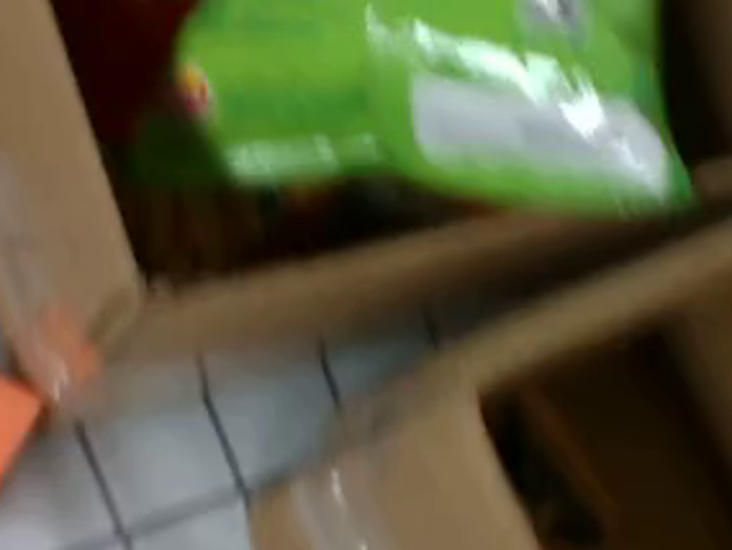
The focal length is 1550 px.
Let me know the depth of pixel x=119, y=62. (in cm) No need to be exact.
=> 43 centimeters.
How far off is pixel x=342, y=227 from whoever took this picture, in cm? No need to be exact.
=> 46 centimeters.
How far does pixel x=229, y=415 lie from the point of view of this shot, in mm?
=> 483 millimeters.
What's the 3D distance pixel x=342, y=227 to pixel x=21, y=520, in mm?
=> 125 millimeters.
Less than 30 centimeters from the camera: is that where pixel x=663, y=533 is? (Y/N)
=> N.
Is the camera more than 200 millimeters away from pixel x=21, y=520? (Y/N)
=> Y.
